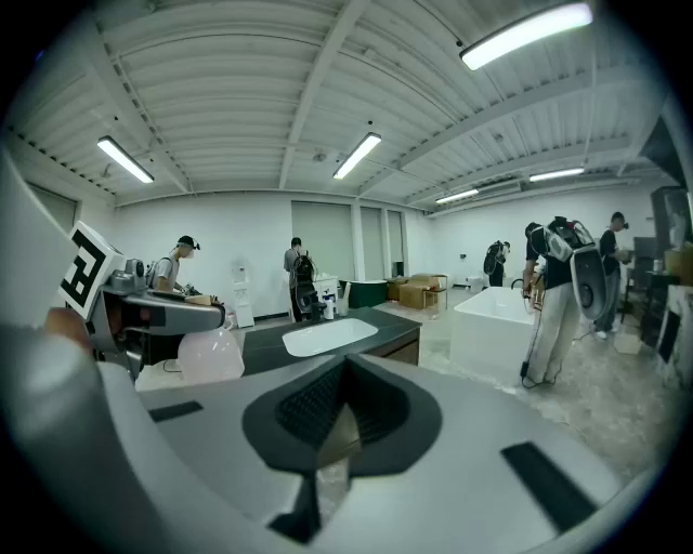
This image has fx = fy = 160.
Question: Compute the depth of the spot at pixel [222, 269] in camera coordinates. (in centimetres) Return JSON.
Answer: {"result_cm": 262}

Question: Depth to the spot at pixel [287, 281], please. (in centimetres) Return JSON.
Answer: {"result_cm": 302}

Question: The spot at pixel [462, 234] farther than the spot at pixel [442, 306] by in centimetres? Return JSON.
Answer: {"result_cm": 121}

